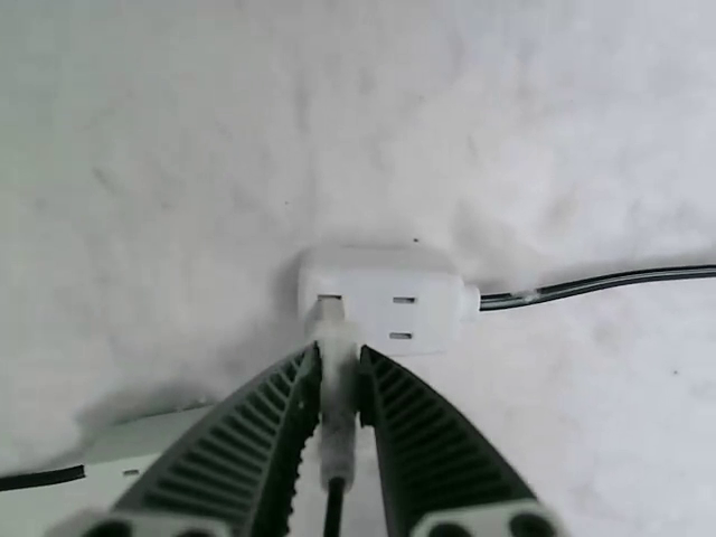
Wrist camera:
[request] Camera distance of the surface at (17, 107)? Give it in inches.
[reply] around 5 inches
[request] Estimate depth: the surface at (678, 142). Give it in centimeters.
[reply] around 13 centimeters
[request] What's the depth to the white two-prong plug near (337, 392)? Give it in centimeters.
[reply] around 13 centimeters
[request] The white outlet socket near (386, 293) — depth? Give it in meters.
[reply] around 0.15 meters
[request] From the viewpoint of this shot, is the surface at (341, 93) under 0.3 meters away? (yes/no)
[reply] yes
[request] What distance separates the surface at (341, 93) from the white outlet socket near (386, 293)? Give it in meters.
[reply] around 0.06 meters
